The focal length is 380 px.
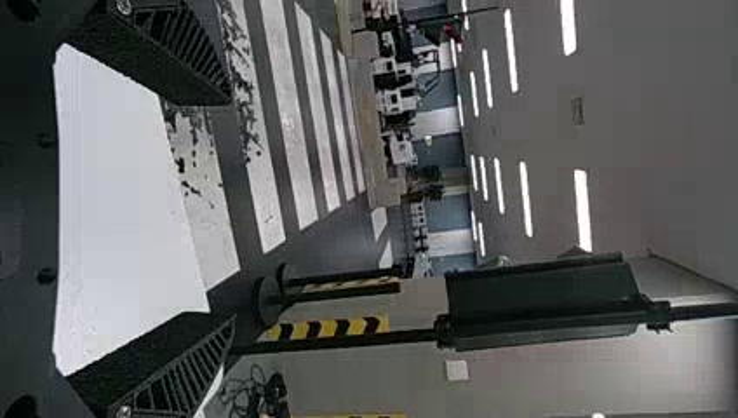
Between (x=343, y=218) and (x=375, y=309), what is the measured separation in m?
2.31

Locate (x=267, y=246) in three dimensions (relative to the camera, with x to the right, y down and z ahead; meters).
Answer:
(-0.738, 0.268, 2.590)

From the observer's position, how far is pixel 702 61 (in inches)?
80.90

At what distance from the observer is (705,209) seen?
7.086 ft

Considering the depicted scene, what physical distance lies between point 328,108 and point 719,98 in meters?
3.68

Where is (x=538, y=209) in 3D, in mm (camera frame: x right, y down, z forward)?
(2425, 37, 5587)

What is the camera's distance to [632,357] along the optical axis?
6.964ft

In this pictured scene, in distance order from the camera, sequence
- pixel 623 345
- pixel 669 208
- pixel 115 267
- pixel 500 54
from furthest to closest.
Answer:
pixel 500 54, pixel 669 208, pixel 623 345, pixel 115 267

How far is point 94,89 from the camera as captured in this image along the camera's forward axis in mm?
492

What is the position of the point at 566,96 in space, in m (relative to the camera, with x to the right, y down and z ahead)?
(2.051, -1.186, 4.024)

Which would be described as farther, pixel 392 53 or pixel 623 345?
pixel 392 53

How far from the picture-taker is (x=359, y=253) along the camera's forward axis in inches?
212.07

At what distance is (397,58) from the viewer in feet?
30.99

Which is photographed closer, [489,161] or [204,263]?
[204,263]

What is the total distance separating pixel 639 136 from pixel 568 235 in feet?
6.47

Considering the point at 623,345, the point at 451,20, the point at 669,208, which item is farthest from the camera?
the point at 451,20

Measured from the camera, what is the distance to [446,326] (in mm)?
1501

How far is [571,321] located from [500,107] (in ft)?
21.92

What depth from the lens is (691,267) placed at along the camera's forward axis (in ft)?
7.69

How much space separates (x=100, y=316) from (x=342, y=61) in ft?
19.58

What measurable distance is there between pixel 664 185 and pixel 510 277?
5.733 feet

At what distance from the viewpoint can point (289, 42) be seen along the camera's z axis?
3.58 m

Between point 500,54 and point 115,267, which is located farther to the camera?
point 500,54
